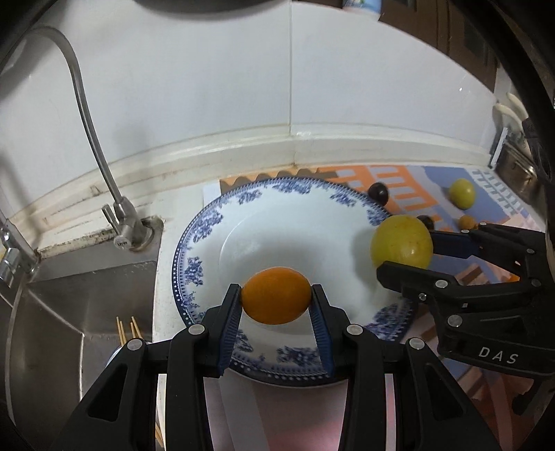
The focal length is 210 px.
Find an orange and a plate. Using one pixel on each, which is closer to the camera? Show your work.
Orange: pixel (276, 295), depth ~ 10.2 cm
Plate: pixel (315, 227), depth ~ 20.7 cm
Compare the depths: 10.2 < 20.7
Closer to the camera: orange
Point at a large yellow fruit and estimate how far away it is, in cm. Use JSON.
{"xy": [401, 238], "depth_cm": 12.0}
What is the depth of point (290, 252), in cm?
18.7
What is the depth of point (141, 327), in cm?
27.1
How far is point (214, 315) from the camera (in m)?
0.089
